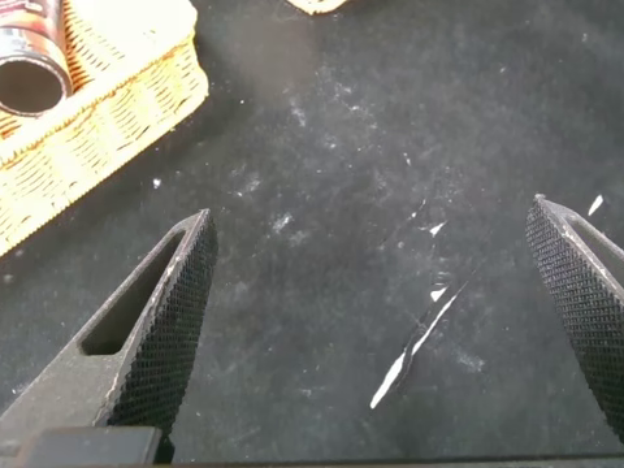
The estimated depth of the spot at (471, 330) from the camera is 26.4 cm.
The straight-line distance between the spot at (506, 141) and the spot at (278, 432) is 26.7 cm.
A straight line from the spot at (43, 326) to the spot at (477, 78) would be 36.2 cm long.
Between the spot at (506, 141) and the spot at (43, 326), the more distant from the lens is the spot at (506, 141).
